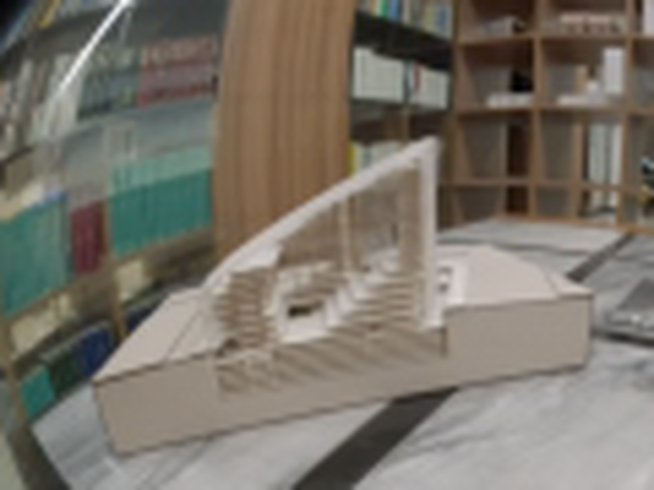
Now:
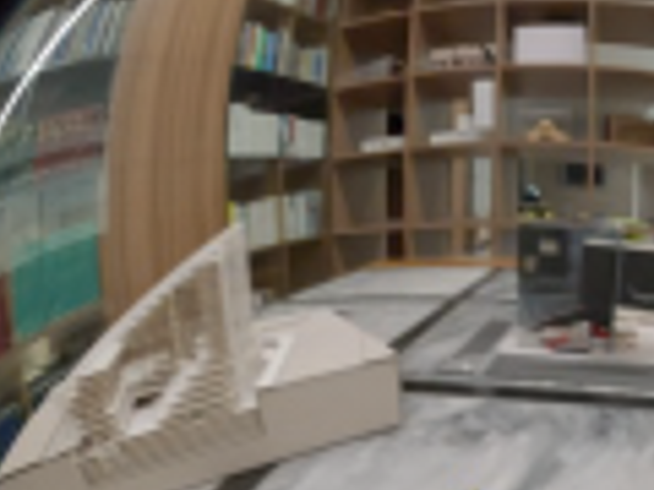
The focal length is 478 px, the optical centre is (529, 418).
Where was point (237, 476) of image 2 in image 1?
[406, 399]
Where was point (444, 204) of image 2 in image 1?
[564, 165]
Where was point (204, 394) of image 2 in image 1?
[383, 307]
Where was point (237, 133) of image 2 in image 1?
[361, 76]
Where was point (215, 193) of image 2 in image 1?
[338, 132]
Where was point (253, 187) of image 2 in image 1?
[374, 131]
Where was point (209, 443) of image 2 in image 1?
[384, 359]
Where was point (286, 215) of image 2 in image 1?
hidden
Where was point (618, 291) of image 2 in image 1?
out of view
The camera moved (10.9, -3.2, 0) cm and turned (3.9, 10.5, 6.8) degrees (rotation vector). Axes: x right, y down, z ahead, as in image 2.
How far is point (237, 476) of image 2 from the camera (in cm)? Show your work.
Same point in image 1: (406, 399)
Lens distortion: too large to triangulate
Depth: about 43.9 cm
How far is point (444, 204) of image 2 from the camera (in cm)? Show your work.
Same point in image 1: (564, 165)
Lens distortion: too large to triangulate
Depth: about 342.9 cm
